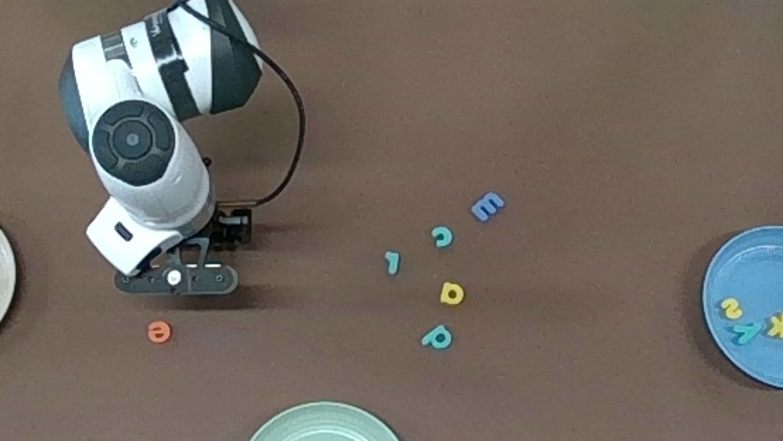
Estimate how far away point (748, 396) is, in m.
1.066
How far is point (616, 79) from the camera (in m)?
1.203
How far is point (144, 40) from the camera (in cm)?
81.3
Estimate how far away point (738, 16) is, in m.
1.229
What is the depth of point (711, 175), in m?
1.157
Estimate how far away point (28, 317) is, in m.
1.096
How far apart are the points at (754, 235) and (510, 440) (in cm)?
39.4
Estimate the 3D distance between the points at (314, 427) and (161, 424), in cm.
17.5
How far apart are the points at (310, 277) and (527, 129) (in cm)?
34.3
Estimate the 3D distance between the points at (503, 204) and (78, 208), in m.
0.527
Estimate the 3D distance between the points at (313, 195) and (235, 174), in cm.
10.4
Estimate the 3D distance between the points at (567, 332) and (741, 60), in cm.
44.9
